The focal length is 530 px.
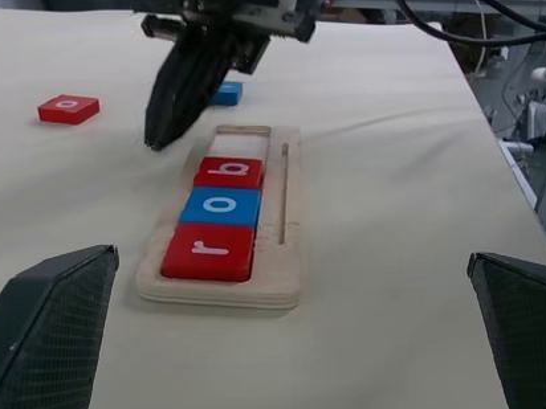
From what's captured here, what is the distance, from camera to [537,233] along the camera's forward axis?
0.247 metres

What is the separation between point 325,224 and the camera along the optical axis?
0.785 feet

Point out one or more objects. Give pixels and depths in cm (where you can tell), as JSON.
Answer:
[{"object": "loose blue block", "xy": [225, 91]}, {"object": "loose red block", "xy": [68, 109], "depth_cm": 35.1}]

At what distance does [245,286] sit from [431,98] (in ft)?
1.000

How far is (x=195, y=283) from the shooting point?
18.8 cm

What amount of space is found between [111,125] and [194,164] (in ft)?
0.308

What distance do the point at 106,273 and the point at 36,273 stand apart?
0.75 inches

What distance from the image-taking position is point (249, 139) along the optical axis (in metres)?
0.329

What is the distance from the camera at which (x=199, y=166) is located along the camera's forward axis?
287mm

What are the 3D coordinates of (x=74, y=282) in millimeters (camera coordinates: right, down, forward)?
(-31, 12, 80)

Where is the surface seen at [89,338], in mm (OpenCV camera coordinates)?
(-31, 22, 84)

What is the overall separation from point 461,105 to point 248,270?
29.8 cm

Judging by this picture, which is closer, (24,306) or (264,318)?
(24,306)

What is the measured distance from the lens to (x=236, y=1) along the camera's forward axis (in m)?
0.259

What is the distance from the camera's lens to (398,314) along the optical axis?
0.609ft

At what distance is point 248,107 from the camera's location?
393mm

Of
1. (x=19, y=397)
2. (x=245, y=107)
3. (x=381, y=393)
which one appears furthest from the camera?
(x=245, y=107)

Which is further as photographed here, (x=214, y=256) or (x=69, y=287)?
(x=214, y=256)
